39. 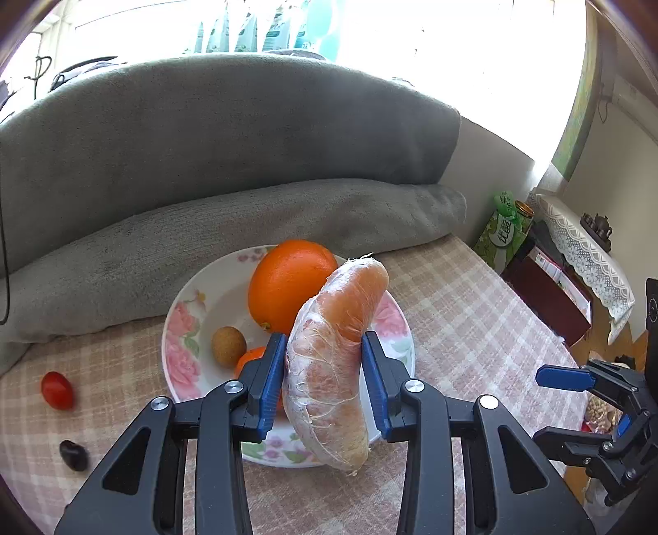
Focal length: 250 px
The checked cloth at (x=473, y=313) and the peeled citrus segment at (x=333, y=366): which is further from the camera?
The checked cloth.
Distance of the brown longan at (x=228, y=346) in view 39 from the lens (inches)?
Approximately 6.2 in.
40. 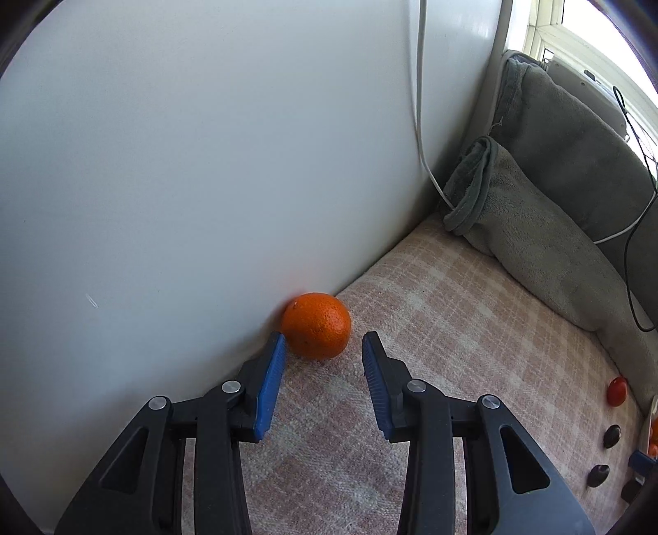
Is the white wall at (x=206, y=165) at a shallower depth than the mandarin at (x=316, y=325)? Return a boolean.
True
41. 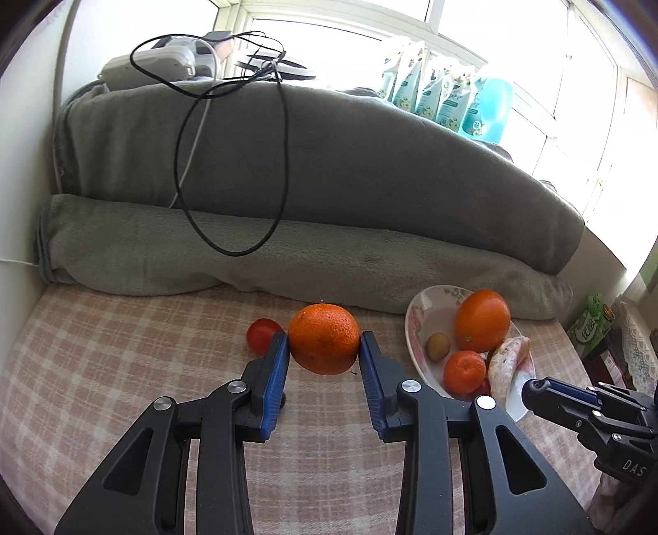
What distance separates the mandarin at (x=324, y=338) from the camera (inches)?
Approximately 4.2 in.
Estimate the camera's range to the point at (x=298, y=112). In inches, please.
Approximately 7.2 in.
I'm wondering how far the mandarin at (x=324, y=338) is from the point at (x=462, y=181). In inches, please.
Approximately 9.1 in.
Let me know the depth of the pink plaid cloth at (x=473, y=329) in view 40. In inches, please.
Approximately 6.0 in.
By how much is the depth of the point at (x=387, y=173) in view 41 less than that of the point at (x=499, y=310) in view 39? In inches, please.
1.7 in.
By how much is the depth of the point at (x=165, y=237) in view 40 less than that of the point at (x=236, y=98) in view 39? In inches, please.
3.8 in.
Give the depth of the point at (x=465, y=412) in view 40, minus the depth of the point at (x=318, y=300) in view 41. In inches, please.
-7.3 in.
